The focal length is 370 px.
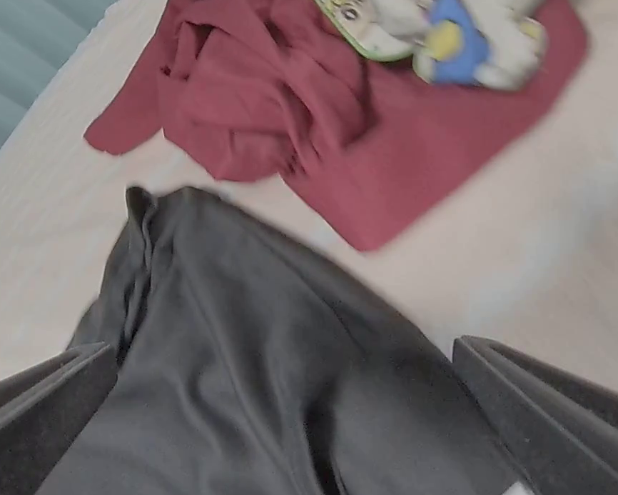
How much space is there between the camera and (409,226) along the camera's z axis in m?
0.15

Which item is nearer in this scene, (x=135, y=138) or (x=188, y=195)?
(x=188, y=195)

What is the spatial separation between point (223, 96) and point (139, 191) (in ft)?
0.32

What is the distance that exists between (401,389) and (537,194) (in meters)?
0.09

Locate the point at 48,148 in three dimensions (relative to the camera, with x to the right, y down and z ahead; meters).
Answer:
(-0.450, -0.153, 0.529)

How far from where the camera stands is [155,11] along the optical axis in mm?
498

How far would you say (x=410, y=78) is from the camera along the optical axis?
165 millimetres

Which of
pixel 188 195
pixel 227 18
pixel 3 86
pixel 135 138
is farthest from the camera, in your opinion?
pixel 3 86

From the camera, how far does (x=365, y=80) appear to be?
172 mm

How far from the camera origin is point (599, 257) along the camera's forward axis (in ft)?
0.38

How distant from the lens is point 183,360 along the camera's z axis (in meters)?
0.18

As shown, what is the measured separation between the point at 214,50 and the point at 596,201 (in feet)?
0.66

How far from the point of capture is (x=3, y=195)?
0.61 metres

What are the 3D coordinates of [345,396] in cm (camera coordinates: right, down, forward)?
(1.4, 5.7, 14.1)

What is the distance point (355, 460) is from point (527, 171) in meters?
0.13

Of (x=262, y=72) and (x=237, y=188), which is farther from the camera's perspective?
(x=237, y=188)

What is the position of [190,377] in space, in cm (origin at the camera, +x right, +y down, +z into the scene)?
(-5.7, 6.6, 17.7)

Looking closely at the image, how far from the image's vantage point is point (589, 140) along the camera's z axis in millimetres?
127

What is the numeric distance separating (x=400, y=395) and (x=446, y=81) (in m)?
0.12

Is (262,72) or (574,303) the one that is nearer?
(574,303)

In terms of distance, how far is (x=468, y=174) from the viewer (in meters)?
0.14

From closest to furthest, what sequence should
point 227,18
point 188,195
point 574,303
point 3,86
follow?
point 574,303, point 227,18, point 188,195, point 3,86

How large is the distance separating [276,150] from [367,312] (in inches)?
4.05
